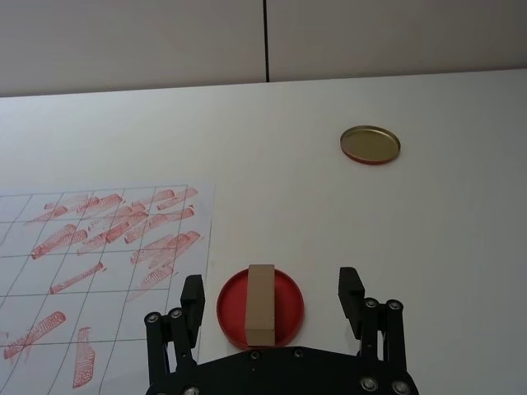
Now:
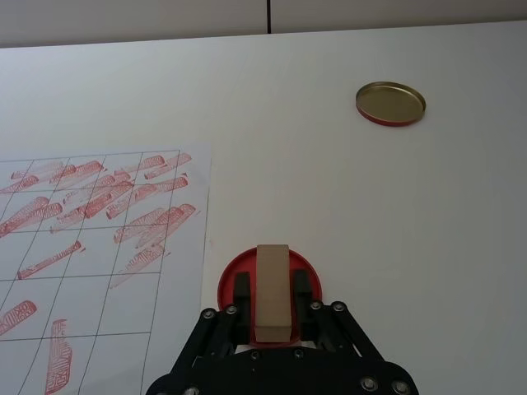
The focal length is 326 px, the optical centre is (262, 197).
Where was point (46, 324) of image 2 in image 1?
[73, 331]
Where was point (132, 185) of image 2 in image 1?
[147, 215]
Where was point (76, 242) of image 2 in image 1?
[99, 263]
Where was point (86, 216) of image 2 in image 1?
[107, 241]
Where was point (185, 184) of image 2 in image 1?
[192, 214]
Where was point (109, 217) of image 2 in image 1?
[127, 242]
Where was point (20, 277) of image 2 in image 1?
[52, 292]
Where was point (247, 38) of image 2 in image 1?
[248, 86]
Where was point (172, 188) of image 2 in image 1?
[180, 217]
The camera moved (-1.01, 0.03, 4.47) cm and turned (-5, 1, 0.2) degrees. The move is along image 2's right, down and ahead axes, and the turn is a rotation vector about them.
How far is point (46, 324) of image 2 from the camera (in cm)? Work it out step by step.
Match in image 1: (73, 331)
Lens distortion: small
Without the rotation = (73, 331) rotated by (5, -1, -0.2) degrees = (72, 301)
Shift in x = 72 - 46 = 26 px
Pixels from centre = 72 - 262 = -190 px
Depth = (focal length * move right - pixels from centre * move ahead) / shift = (326 * (-1.01) - (-190) * 4.47) / 26 = (-329.26 - (-849.3)) / 26 = 520.04 / 26 = 20.0 cm
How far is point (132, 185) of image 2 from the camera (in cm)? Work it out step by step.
Match in image 1: (147, 215)
Lens distortion: small
Without the rotation = (147, 215) rotated by (5, -1, -0.2) degrees = (141, 187)
Shift in x = 141 - 132 = 9 px, too small to triangulate
Depth ≈ 26.6 cm
